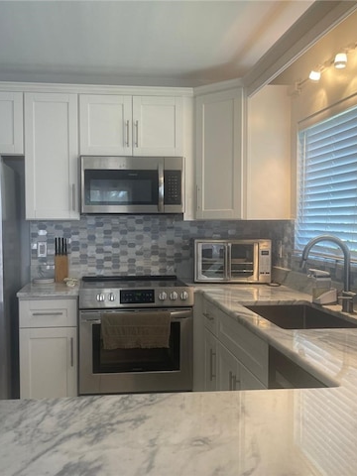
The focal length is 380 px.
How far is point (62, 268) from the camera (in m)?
3.008
